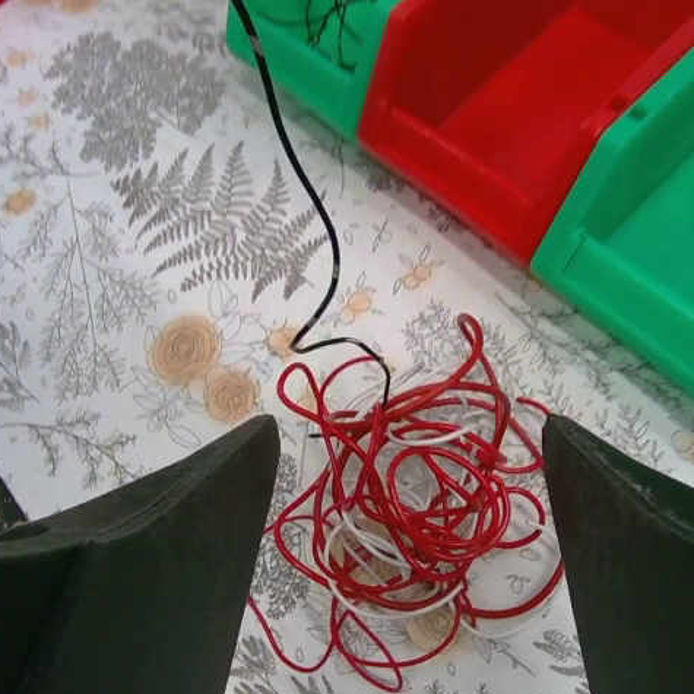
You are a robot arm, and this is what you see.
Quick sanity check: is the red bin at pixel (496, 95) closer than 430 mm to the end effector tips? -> Yes
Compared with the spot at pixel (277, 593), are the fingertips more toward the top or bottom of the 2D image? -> Top
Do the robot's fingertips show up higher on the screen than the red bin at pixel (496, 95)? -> No
